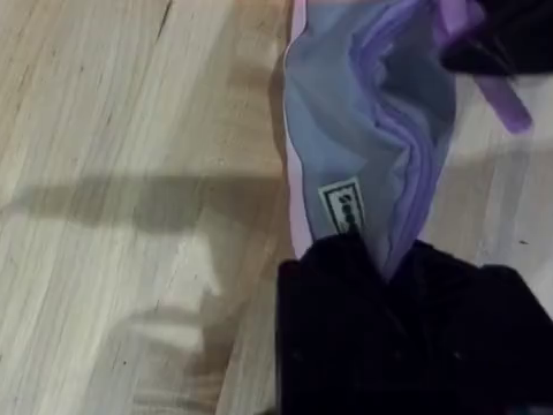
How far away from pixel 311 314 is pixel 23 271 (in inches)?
6.61

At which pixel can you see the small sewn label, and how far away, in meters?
(341, 208), 0.191 meters

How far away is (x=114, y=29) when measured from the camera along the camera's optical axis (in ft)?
0.788

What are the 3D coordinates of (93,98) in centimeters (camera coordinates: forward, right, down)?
(23.5, -10.3, -6.1)

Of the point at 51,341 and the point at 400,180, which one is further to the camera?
the point at 51,341

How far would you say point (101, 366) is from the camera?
225 mm

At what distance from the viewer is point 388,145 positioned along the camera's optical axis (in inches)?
6.89

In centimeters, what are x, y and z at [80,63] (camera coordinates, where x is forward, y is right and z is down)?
(23.5, -11.1, -8.1)

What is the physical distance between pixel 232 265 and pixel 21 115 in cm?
14.2

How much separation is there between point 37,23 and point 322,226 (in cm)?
19.4

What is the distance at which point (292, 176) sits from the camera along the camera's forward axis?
212 millimetres

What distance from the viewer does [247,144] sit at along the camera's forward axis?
0.250 meters

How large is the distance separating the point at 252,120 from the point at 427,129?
111 mm

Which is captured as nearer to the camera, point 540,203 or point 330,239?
point 330,239

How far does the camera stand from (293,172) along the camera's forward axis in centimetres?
21.1

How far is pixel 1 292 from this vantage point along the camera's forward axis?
0.717ft

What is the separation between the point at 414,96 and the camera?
7.00 inches
